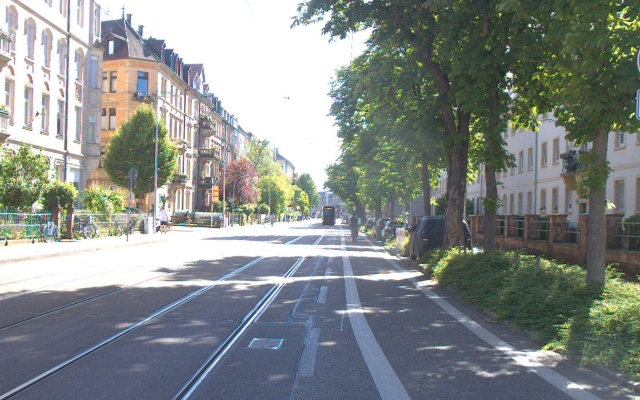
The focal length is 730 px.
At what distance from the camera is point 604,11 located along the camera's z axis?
31.3ft

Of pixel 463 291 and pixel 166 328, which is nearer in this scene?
pixel 166 328

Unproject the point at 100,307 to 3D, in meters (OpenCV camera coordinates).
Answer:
(-3.36, 1.57, 11.06)

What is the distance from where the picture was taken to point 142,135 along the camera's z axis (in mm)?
56382

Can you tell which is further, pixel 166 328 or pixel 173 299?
pixel 173 299

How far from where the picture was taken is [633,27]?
10220mm

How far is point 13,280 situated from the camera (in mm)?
14535

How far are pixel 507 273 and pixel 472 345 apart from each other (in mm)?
4970

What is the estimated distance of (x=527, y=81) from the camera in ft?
82.0

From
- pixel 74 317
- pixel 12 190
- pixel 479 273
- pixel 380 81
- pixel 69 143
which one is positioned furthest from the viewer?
pixel 69 143

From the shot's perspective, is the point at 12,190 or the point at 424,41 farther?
the point at 12,190

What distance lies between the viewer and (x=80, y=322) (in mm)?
9605

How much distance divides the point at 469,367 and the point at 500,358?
29.0 inches

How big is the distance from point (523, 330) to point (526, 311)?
78 centimetres

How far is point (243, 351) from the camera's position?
8000 millimetres

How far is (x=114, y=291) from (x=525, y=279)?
7.18m

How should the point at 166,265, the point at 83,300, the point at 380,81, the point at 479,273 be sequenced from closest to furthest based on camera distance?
the point at 83,300 < the point at 479,273 < the point at 166,265 < the point at 380,81

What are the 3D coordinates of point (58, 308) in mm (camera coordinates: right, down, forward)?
(-3983, 1579, 10960)

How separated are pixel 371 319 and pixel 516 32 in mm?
8028

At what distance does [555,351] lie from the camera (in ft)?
28.4

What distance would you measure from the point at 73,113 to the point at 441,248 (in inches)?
1392

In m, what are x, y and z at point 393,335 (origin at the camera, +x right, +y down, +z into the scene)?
(0.92, 1.63, 9.27)

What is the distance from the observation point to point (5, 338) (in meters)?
8.25
